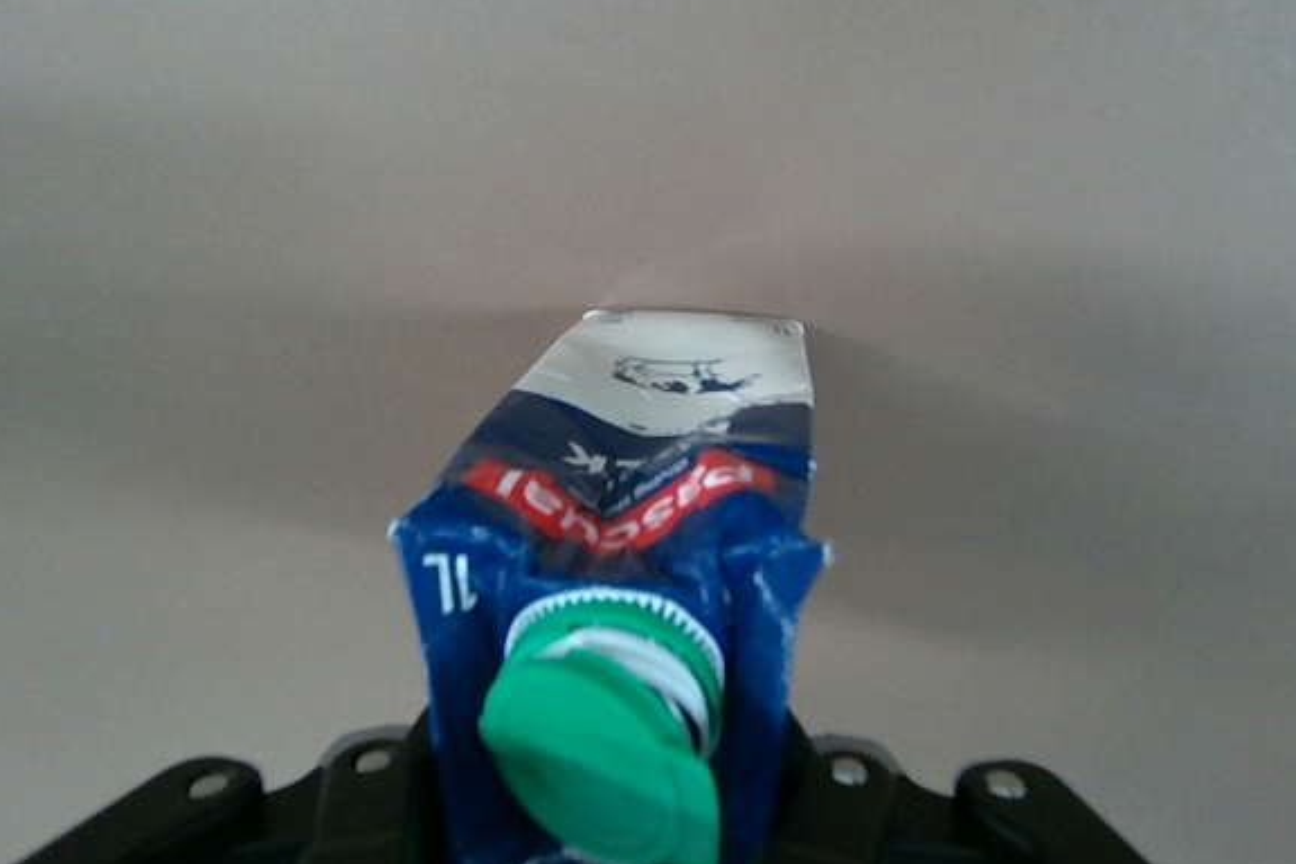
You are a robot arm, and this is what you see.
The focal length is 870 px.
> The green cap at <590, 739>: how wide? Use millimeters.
approximately 33 millimetres
